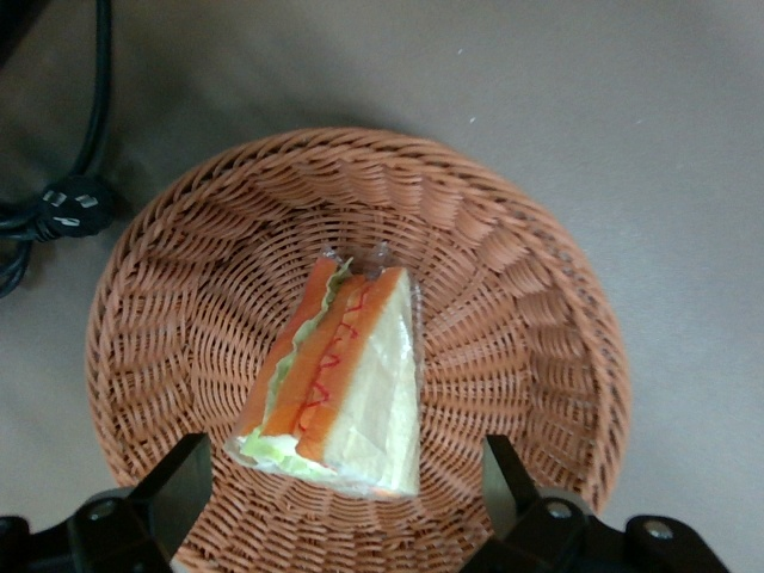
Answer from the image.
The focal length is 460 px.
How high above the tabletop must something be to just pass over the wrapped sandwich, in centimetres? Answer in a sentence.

The top of the wrapped sandwich is 13.0 centimeters above the tabletop.

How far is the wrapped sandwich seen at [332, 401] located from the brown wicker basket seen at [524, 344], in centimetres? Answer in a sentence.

The segment joining the wrapped sandwich seen at [332, 401] and the brown wicker basket seen at [524, 344] has a length of 13.9 centimeters.

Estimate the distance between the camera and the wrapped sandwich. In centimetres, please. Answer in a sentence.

The camera is separated from the wrapped sandwich by 17.5 centimeters.

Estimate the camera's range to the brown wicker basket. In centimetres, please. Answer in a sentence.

The estimated depth of the brown wicker basket from the camera is 27.0 centimeters.

